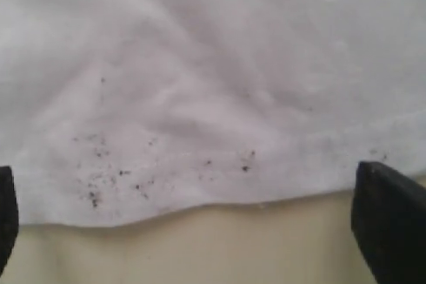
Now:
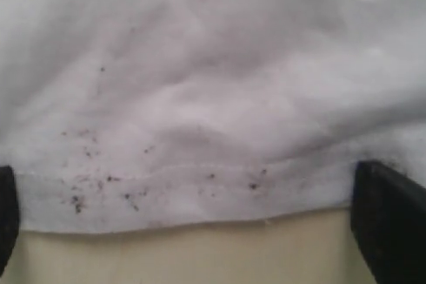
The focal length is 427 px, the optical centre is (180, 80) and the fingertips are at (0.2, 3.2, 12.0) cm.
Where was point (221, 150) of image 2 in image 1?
[214, 140]
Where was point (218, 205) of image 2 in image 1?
[217, 188]
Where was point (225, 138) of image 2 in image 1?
[217, 129]
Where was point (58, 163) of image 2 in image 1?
[73, 165]
